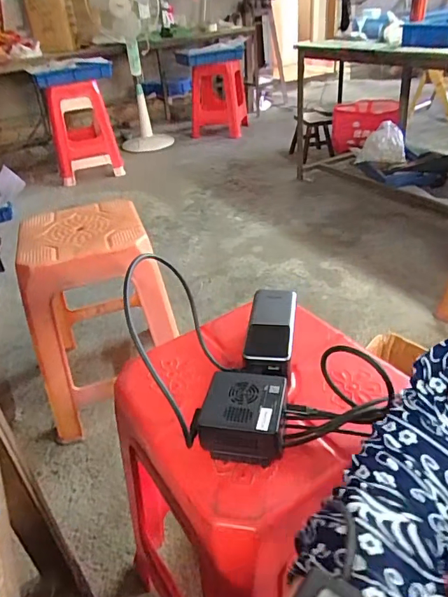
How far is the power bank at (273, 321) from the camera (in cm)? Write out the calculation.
Opposite edges: (273, 289), (267, 361)
Real span: about 8.5 cm
Apparent span = sqrt((273 - 267)^2 + (361 - 289)^2) = 72 px
Focal length: about 460 px
Depth = focal length * real span / apparent span = 460 * 8.5 / 72 = 54.3 cm
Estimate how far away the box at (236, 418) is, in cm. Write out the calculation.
Opposite edges: (242, 371), (242, 462)
Real span: about 9.1 cm
Apparent span = 462 - 371 = 91 px
Depth = focal length * real span / apparent span = 460 * 9.1 / 91 = 46.0 cm
